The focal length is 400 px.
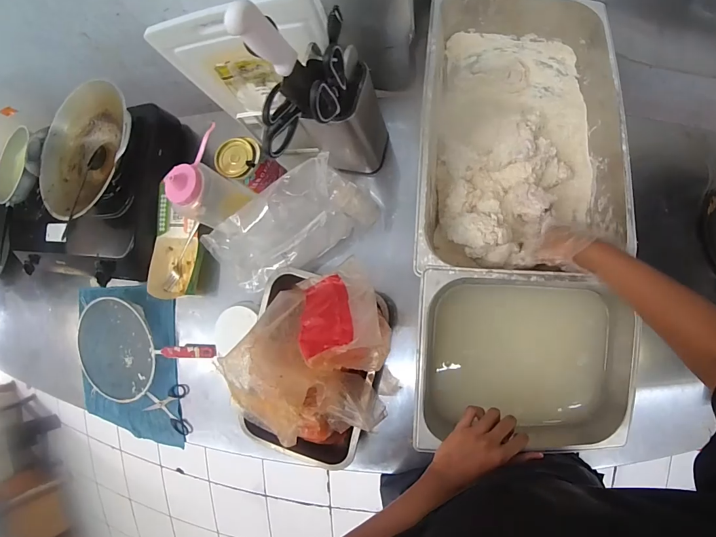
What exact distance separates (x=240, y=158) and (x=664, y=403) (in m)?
0.867

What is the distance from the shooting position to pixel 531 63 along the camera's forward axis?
0.672 meters

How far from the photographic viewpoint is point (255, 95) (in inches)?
22.14

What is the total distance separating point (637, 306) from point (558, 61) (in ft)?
1.816

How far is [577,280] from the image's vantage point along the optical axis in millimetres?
489

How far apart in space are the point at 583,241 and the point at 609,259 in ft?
0.189

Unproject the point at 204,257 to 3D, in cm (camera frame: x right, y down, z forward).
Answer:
(-31.2, -2.0, 77.1)

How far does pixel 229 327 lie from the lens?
69.7cm

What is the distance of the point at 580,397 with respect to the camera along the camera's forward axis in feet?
1.800

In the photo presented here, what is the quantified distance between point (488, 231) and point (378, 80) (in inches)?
14.35

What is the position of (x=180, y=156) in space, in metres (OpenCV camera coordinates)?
(-0.393, -0.231, 0.784)

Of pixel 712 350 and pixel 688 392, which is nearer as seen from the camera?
pixel 712 350

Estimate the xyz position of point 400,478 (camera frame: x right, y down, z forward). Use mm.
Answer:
(60, 381, 656)

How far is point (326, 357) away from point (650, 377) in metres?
0.623

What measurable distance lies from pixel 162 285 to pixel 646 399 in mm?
957

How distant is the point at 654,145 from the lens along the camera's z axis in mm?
661

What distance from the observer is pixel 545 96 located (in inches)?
26.15

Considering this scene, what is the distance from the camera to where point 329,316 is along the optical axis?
52.3 cm

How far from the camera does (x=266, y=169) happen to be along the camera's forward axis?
25.44 inches
